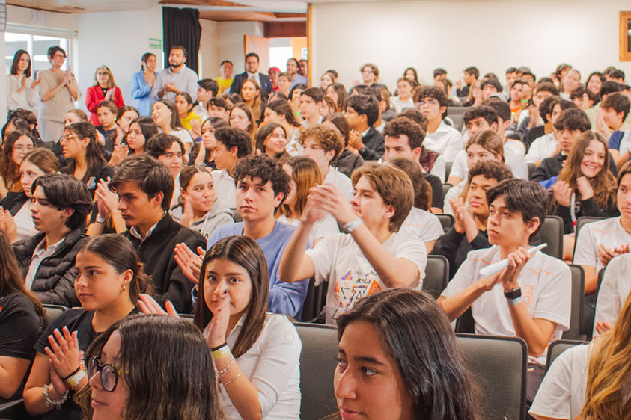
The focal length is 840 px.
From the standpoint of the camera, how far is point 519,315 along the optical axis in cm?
285

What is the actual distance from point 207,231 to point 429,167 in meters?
2.16

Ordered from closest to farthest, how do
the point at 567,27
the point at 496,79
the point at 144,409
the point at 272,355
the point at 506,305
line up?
1. the point at 144,409
2. the point at 272,355
3. the point at 506,305
4. the point at 496,79
5. the point at 567,27

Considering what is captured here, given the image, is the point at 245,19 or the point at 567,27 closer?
the point at 567,27

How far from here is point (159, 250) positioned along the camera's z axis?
12.4ft

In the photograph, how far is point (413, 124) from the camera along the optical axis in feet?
16.9

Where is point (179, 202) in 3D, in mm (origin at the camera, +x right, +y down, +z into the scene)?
(-848, -56, 5600)

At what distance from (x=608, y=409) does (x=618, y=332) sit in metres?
0.19

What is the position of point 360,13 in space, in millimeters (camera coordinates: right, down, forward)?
(776, -3349, 14309)

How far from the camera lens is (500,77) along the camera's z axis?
13.7 m

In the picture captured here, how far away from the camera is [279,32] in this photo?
18186mm

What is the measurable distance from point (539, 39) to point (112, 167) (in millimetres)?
9038

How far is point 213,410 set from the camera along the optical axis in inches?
74.3

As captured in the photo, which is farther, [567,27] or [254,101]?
[567,27]

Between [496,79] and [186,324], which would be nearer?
[186,324]

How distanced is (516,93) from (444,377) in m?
7.52

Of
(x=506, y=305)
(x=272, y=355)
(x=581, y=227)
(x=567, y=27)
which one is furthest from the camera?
(x=567, y=27)

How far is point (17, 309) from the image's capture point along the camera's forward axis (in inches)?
120

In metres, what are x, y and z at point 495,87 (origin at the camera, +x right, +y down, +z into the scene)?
(1.96, -1.34, 9.00)

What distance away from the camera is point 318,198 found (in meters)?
2.96

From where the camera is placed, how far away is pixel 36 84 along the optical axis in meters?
11.7

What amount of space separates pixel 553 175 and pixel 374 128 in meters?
2.04

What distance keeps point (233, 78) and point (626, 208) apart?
10853mm
